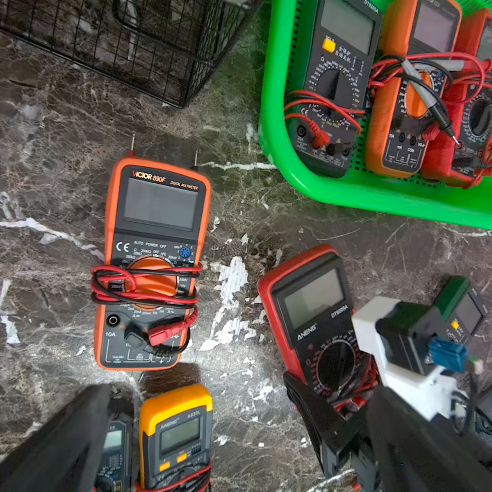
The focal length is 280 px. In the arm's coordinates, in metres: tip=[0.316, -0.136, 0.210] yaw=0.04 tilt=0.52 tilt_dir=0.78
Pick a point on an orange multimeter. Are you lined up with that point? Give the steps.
Orange multimeter: at (144, 294)
Spot straight below the gripper: (170, 288)
Offset right in the image ≈ -0.020 m
Offset up in the image ≈ -0.001 m
Image right, in the arm's axes = (cos(yaw), sin(yaw)) = (cos(0.04), sin(0.04)) = (0.999, 0.040)
Image up, in the arm's axes = (-sin(yaw), cos(yaw)) = (-0.040, 0.999)
Move = offset right × image right + offset up × image up = -0.020 × (0.999, 0.040) + (-0.001) × (-0.040, 0.999) = (-0.020, -0.002) m
Target = tip + move = (0.316, -0.136) + (-0.020, -0.002) = (0.296, -0.138) m
Distance to move = √((-0.020)² + (-0.002)²) = 0.02010 m
Lined up (within 0.02 m)? 0.02010 ≥ 0.02, so no
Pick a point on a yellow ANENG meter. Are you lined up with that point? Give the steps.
Yellow ANENG meter: at (174, 426)
Spot straight below the gripper: (170, 288)
Offset right in the image ≈ 0.002 m
Offset up in the image ≈ -0.128 m
Image right, in the arm's axes = (cos(yaw), sin(yaw)) = (cos(0.04), sin(0.04)) = (0.999, 0.040)
Image up, in the arm's axes = (-sin(yaw), cos(yaw)) = (-0.040, 0.999)
Move = offset right × image right + offset up × image up = 0.002 × (0.999, 0.040) + (-0.128) × (-0.040, 0.999) = (0.007, -0.128) m
Target = tip + move = (0.316, -0.136) + (0.007, -0.128) = (0.323, -0.264) m
Distance to move = √(0.007² + (-0.128)²) = 0.128 m
Lined up (within 0.02 m)? 0.128 ≥ 0.02, so no
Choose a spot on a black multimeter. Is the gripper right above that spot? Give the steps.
Black multimeter: at (333, 46)
Spot straight below the gripper: (170, 288)
Offset right in the image ≈ 0.159 m
Offset up in the image ≈ 0.203 m
Image right, in the arm's axes = (cos(yaw), sin(yaw)) = (cos(0.04), sin(0.04)) = (0.999, 0.040)
Image up, in the arm's axes = (-sin(yaw), cos(yaw)) = (-0.040, 0.999)
Move = offset right × image right + offset up × image up = 0.159 × (0.999, 0.040) + 0.203 × (-0.040, 0.999) = (0.151, 0.209) m
Target = tip + move = (0.316, -0.136) + (0.151, 0.209) = (0.467, 0.073) m
Distance to move = √(0.151² + 0.209²) = 0.258 m
Lined up (within 0.02 m)? 0.258 ≥ 0.02, so no
